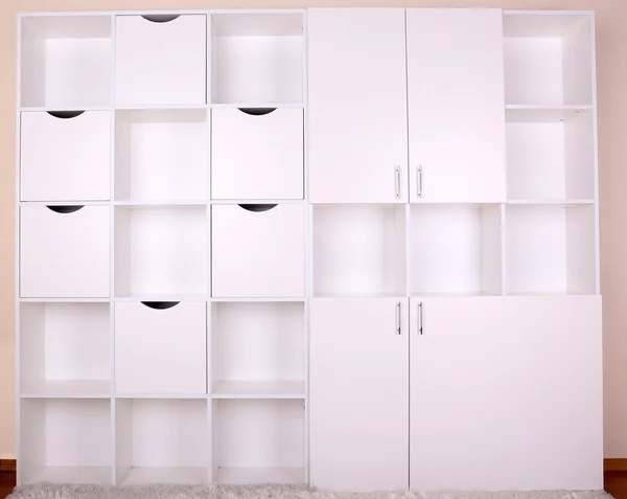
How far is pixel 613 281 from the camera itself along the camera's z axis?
9.89 feet

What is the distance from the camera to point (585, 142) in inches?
107

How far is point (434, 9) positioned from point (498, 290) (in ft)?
4.40

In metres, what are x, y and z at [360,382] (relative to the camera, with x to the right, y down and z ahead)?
(0.21, 0.61, 2.58)

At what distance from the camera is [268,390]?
269 centimetres

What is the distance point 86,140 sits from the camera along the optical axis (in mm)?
2672

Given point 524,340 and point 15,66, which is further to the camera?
point 15,66

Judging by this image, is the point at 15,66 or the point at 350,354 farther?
the point at 15,66

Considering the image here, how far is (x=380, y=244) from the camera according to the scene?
9.62 feet

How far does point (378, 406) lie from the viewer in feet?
8.45

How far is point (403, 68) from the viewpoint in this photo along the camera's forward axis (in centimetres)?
263

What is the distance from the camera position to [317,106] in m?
2.62

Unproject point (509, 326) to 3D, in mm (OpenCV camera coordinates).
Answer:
(902, 356, 2598)

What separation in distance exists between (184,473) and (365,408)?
993mm

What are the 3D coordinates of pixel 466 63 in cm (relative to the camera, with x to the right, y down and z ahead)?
(72, -87, 264)

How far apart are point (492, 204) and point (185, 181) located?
1560mm

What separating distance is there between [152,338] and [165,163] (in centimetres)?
92

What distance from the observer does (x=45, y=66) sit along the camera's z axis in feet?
9.75

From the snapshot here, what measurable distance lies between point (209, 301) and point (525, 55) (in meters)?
2.06

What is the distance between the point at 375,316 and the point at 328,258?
468mm
